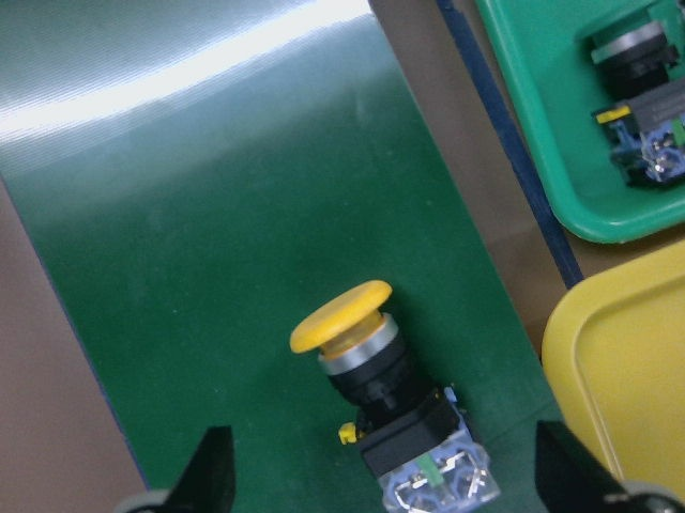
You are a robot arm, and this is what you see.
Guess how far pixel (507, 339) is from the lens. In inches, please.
7.1 inches
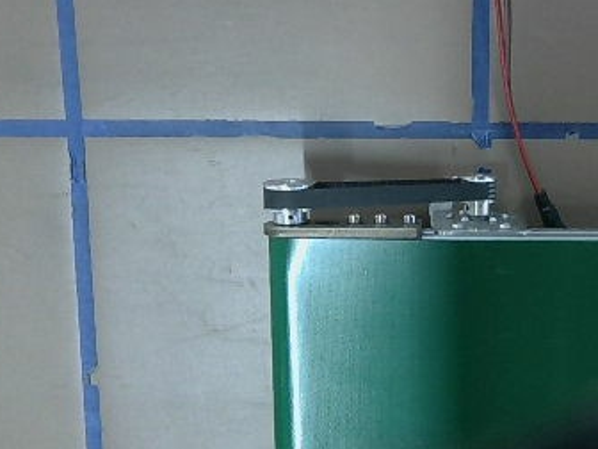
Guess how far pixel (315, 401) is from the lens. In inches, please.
17.5 inches
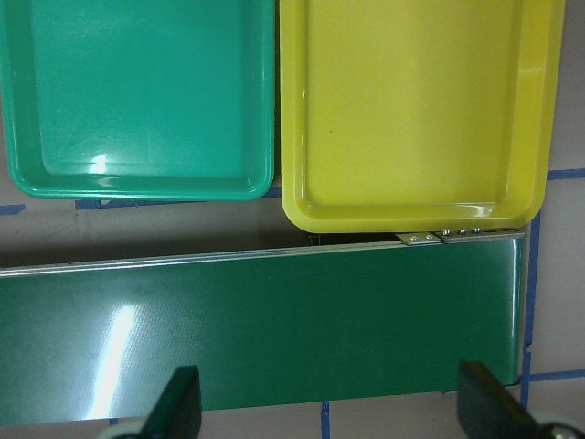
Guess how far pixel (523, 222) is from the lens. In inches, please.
17.0 inches
